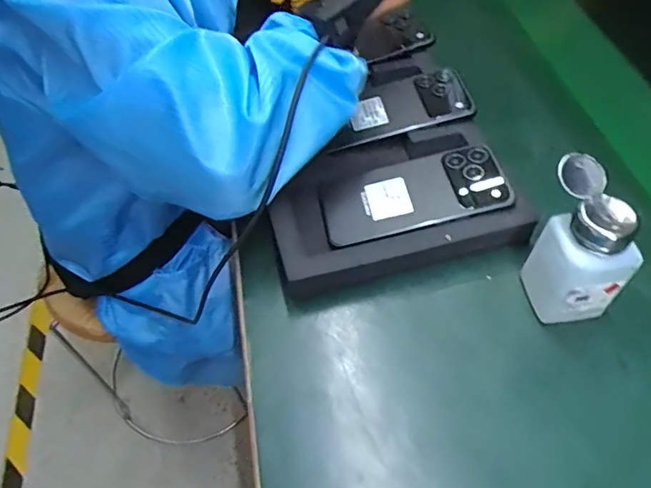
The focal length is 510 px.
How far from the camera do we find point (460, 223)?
0.418 m

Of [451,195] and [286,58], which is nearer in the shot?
[286,58]

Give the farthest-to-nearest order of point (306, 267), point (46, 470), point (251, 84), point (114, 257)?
1. point (46, 470)
2. point (114, 257)
3. point (306, 267)
4. point (251, 84)

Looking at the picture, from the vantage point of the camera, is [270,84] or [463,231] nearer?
[270,84]

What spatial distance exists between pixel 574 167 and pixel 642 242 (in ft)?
0.393

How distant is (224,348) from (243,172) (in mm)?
346

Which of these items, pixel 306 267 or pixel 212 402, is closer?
pixel 306 267

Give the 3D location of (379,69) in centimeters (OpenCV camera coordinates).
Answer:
(5.7, -18.4, 53.3)

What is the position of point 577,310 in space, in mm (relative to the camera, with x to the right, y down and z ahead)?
(191, 51, 383)

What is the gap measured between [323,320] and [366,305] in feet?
0.122

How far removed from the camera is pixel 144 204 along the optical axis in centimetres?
54.3

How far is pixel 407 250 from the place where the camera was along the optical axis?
41.3cm

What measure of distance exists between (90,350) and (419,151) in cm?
92.7

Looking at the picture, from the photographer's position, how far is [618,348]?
1.261 feet

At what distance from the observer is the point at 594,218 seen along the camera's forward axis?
0.335 meters

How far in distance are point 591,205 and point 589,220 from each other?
1.2 centimetres

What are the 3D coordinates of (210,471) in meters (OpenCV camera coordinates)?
(-0.230, 0.455, 1.009)

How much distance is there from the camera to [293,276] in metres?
0.397

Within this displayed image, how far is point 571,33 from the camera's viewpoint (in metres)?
0.585

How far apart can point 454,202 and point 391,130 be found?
116 mm

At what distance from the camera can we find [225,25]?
47.9 cm

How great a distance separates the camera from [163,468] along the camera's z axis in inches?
39.84

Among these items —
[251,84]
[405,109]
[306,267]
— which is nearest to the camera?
[251,84]
